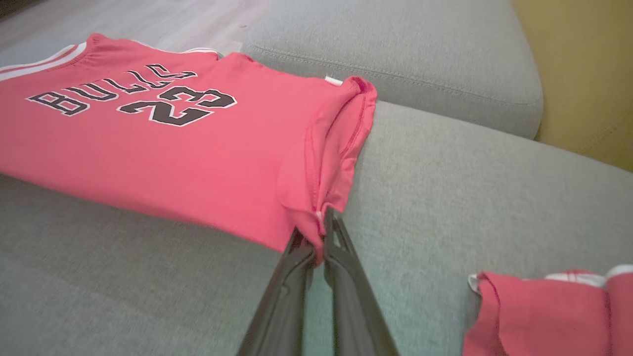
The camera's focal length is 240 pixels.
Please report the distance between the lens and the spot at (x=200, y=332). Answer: It's about 141 millimeters away.
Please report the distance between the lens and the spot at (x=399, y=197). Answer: It's about 197 millimeters away.
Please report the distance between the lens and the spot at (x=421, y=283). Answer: It's about 160 millimeters away.
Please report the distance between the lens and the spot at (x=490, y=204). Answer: It's about 201 millimeters away.
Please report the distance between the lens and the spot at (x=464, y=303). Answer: It's about 154 millimeters away.
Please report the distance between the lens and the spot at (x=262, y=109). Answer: It's about 240 millimeters away.
